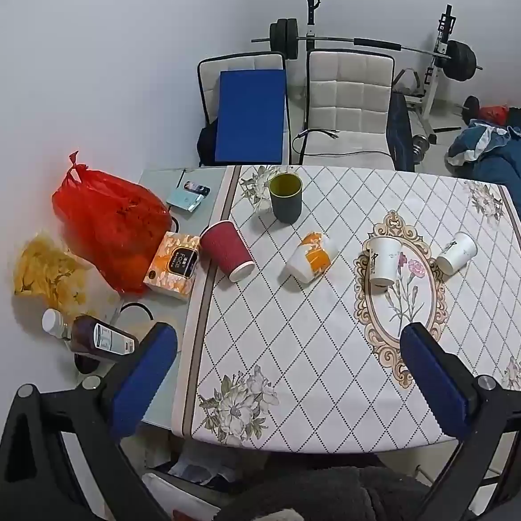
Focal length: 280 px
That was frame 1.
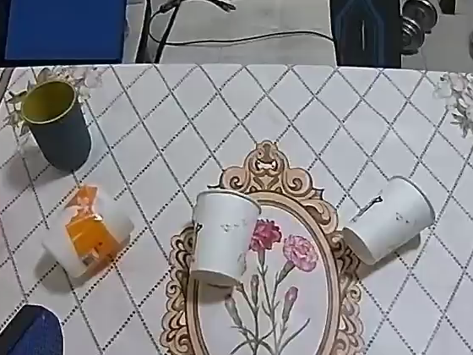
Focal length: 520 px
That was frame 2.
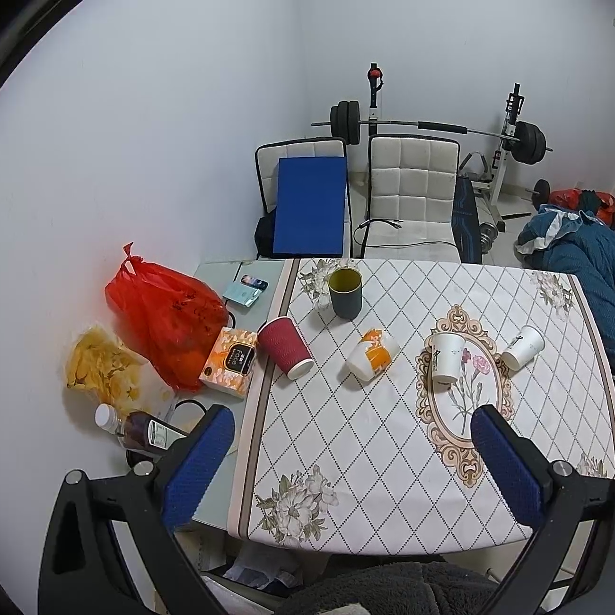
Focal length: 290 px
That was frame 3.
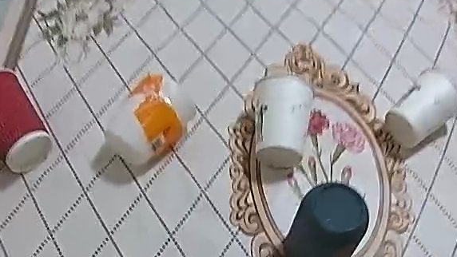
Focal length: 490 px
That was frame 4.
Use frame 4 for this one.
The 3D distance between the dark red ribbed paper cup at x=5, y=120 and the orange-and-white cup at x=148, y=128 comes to 16.5 centimeters.
